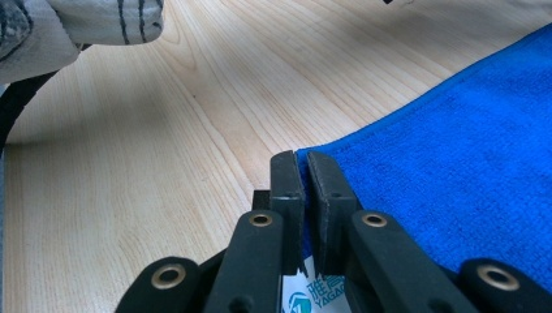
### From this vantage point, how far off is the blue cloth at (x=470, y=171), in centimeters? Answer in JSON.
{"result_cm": 13.3}

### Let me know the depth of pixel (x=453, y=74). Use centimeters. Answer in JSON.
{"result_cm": 17.3}

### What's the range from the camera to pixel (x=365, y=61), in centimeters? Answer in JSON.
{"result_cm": 18.8}

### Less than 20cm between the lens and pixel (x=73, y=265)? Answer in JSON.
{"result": true}

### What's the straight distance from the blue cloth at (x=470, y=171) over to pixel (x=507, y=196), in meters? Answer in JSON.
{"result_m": 0.017}

